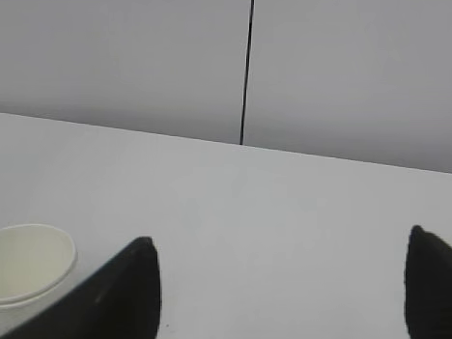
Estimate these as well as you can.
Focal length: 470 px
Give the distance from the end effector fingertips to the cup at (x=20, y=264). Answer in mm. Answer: The distance separating the cup at (x=20, y=264) from the fingertips is 300 millimeters.
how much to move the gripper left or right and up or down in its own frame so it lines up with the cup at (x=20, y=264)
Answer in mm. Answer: The in-plane displacement from the gripper axis to the cup at (x=20, y=264) amounts to 187 millimeters left and 135 millimeters down.
